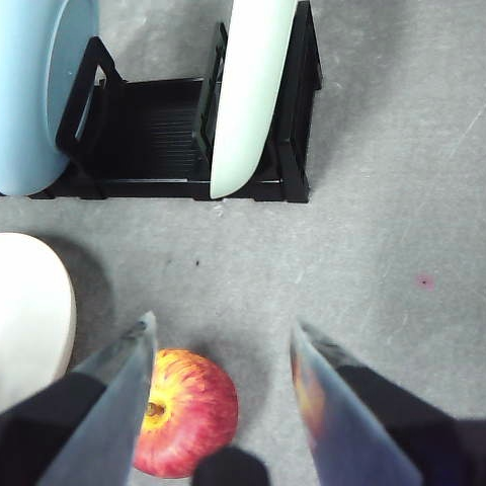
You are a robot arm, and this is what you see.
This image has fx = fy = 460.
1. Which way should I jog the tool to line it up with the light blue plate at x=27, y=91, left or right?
From what I can see, left.
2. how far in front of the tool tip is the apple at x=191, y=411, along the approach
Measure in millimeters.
Still 78 mm.
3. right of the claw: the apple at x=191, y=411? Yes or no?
No
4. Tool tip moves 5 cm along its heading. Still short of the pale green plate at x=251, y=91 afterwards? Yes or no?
Yes
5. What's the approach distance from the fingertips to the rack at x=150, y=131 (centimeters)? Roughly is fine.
The rack at x=150, y=131 is 31 cm ahead.
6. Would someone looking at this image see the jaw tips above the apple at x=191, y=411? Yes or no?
Yes.
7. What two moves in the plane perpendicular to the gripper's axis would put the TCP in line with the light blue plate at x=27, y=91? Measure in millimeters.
It's 117 mm left and 57 mm up in the gripper's frame.
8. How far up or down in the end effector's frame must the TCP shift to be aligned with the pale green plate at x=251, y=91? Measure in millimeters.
Move 61 mm up.
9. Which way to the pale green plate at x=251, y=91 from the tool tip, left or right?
Confirmed: right.
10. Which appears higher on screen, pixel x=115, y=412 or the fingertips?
The fingertips are higher in the photo.
